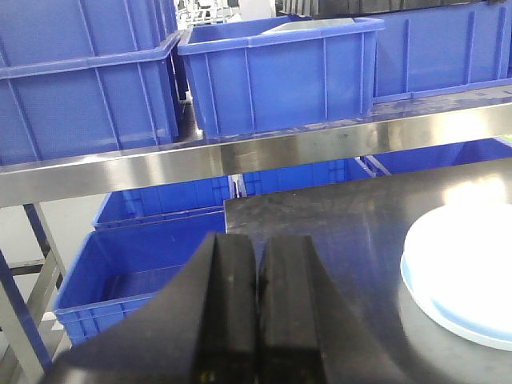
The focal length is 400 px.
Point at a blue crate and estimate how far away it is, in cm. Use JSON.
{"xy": [254, 82], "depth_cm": 67.4}
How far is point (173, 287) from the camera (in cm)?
8.7
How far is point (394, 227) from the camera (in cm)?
54.5
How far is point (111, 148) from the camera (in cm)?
68.4
